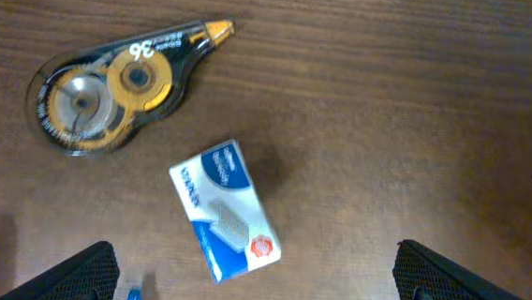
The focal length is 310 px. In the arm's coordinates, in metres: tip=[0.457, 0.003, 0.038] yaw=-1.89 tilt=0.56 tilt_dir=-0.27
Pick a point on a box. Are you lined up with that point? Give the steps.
Box: at (237, 238)
Spot straight below the gripper: (259, 239)
Error right in the picture ≈ -0.009 m
Error up in the picture ≈ 0.000 m
Picture right, in the arm's axes = (cos(yaw), sin(yaw)) = (cos(-1.89), sin(-1.89)) = (-0.314, -0.949)
Picture up, in the arm's axes = (-sin(yaw), cos(yaw)) = (0.949, -0.314)
Move = error right · picture right + error up · picture up = -0.009 · (-0.314, -0.949) + 0.000 · (0.949, -0.314) = (0.003, 0.009) m
Target = tip + move = (0.457, 0.003) + (0.003, 0.009) = (0.460, 0.012) m
Length of the move = √(0.003² + 0.009²) = 0.009 m
Lined up (within 0.02 m)? 0.009 < 0.02, so yes
